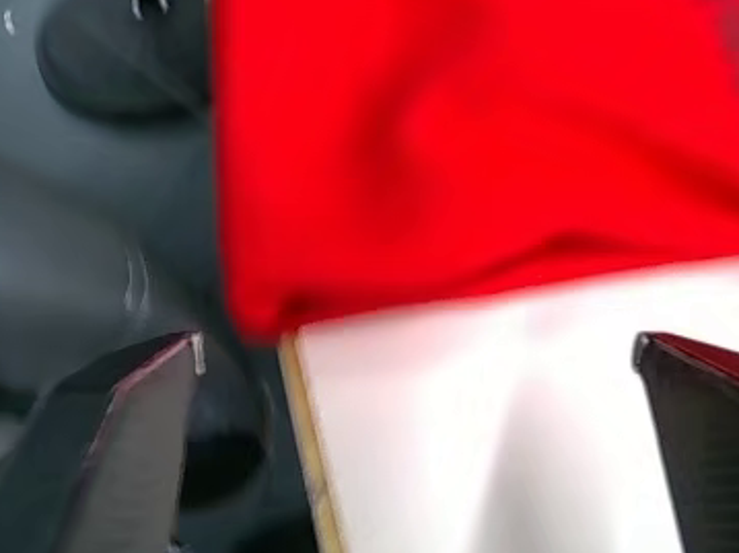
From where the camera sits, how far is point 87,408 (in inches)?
3.00

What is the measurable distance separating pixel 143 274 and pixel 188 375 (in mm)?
367

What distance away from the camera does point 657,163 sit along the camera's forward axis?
157 mm

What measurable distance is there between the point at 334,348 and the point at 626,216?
61 millimetres

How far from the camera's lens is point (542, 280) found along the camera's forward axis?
14.9 cm

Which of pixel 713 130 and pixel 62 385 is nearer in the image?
pixel 62 385

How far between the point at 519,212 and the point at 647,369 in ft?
0.18

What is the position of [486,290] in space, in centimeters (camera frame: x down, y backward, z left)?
(0.2, -14.9, -2.2)

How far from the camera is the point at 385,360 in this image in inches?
5.79

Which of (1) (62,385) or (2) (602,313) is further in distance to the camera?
(2) (602,313)

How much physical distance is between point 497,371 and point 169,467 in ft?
0.22

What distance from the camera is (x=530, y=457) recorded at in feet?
0.45

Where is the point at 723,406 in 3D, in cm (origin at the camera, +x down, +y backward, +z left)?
(1.3, -8.1, -3.5)

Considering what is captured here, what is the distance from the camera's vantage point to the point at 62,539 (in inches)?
2.49

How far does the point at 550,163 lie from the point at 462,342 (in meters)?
0.04

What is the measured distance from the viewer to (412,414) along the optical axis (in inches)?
5.61

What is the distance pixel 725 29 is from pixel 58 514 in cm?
16.6

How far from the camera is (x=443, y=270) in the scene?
0.486 ft

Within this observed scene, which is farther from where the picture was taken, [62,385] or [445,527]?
[445,527]

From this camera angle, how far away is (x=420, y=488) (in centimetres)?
13.7

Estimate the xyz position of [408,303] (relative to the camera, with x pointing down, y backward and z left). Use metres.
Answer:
(0.005, -0.149, -0.007)
